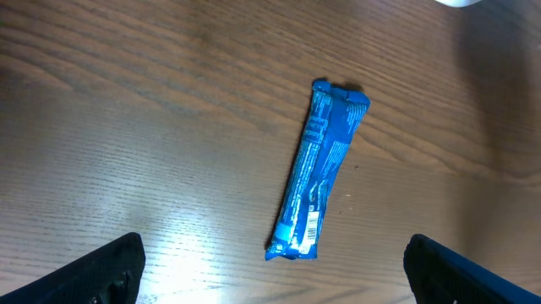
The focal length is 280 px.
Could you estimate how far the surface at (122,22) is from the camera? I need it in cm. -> 23cm, roughly.
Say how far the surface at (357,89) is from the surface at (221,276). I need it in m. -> That's roughly 0.26m.
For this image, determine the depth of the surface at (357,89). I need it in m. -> 0.30m or so.
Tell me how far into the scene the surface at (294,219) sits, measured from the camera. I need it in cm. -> Around 28cm.
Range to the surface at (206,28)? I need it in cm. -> 25cm.
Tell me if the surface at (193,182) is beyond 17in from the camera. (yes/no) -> No.
